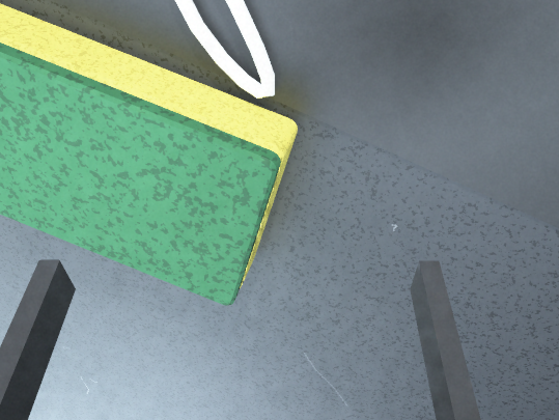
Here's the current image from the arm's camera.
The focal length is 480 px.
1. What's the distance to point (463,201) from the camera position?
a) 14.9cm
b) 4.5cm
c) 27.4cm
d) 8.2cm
a)
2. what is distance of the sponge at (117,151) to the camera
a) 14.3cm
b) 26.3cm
a)
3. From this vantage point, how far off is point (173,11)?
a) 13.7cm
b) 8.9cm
a)
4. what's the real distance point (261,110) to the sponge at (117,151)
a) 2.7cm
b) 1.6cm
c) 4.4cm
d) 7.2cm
c)
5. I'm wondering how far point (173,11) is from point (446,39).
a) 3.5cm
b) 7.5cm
b)
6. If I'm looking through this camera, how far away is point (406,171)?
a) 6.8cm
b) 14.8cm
b)
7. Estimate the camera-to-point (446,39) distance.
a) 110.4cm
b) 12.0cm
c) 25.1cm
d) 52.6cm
b)
